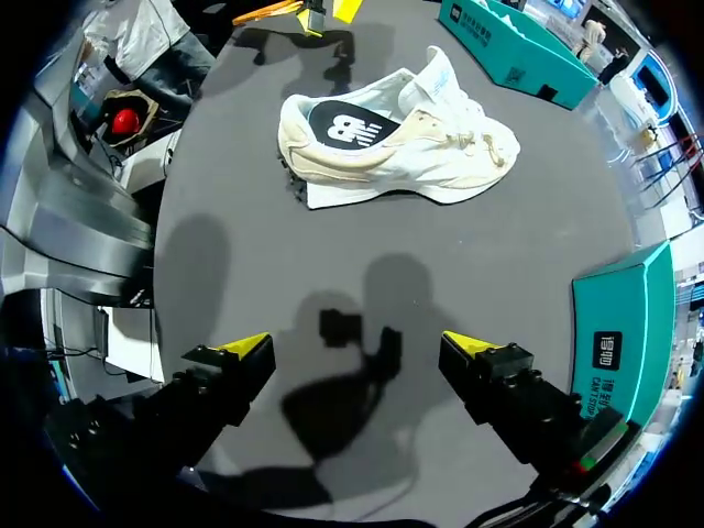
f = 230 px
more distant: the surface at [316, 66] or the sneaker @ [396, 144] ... The surface at [316, 66].
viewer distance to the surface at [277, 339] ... 23.2 cm.
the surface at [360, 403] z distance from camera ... 21.6 cm.
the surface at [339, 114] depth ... 19.3 cm.
